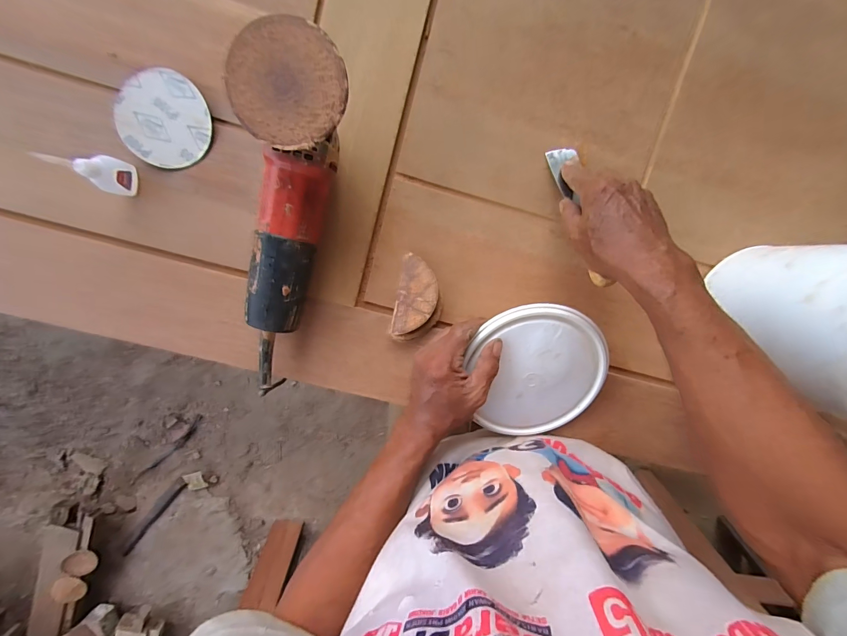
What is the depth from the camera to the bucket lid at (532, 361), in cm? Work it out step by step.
Opposite edges: (463, 365), (609, 365)
Physical size parallel to the image plane ≈ 17.1 cm
Size in pixels = 609 - 463 = 146 px
Focal length ≈ 360 px
Distance from the camera = focal length * physical size / size in pixels = 360 * 17.1 / 146 = 42.2 cm
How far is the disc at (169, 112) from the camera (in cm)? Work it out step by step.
Opposite edges: (165, 67), (165, 170)
Physical size parallel to the image plane ≈ 11.0 cm
Size in pixels = 170 - 67 = 103 px
Distance from the camera = focal length * physical size / size in pixels = 360 * 11.0 / 103 = 38.4 cm
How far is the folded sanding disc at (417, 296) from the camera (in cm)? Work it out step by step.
Opposite edges: (415, 254), (401, 341)
Physical size parallel to the image plane ≈ 10.4 cm
Size in pixels = sqrt((415 - 401)^2 + (341 - 254)^2) = 88 px
Distance from the camera = focal length * physical size / size in pixels = 360 * 10.4 / 88 = 42.5 cm
